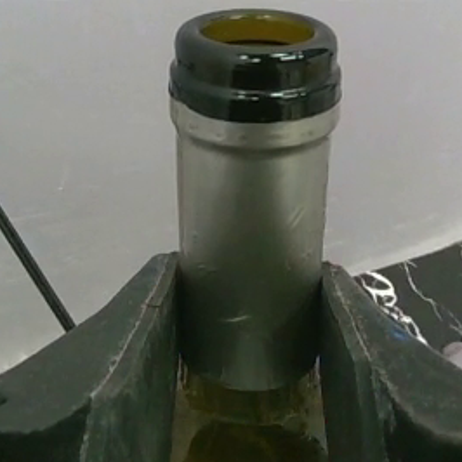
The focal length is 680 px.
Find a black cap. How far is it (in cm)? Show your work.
Pixel: (250, 65)
Opposite edges: (171, 66), (337, 66)
Size in the image = 337 - 171 = 166 px
Actual size ≈ 2.7 cm
Depth = focal length × actual size / size in the image = 680 × 2.7 / 166 = 11.1 cm
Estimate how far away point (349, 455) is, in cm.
10.1
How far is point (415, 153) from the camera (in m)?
0.515
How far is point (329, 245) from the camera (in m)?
0.527
